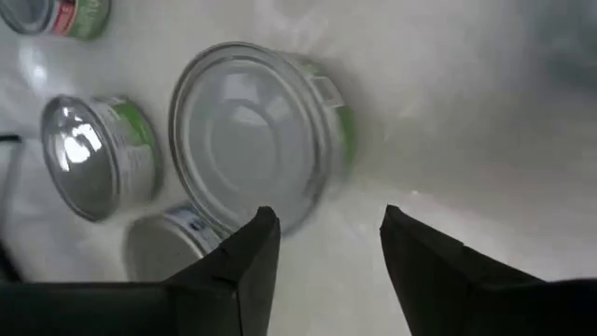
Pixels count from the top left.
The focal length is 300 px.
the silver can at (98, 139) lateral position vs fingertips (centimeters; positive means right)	-13.6
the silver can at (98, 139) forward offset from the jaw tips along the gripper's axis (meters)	0.084
